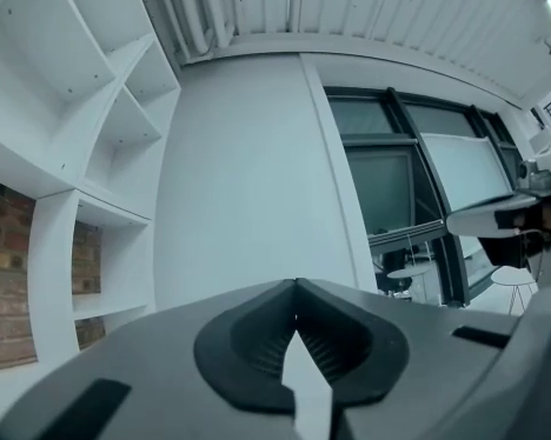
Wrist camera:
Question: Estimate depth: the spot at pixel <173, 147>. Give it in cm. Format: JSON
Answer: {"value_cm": 97.6}

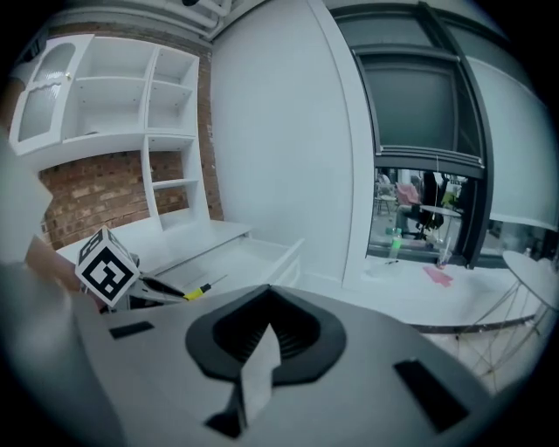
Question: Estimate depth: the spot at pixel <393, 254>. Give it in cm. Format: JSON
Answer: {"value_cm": 69.9}

